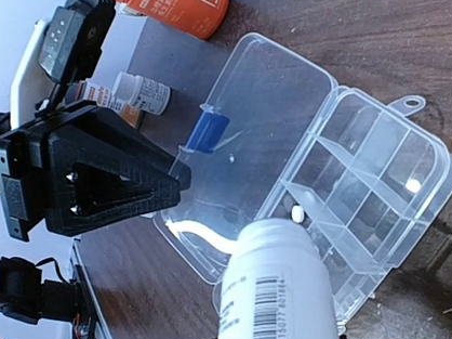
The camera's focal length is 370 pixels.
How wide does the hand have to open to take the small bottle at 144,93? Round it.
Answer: 3 cm.
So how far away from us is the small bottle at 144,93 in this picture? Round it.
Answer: 36 cm.
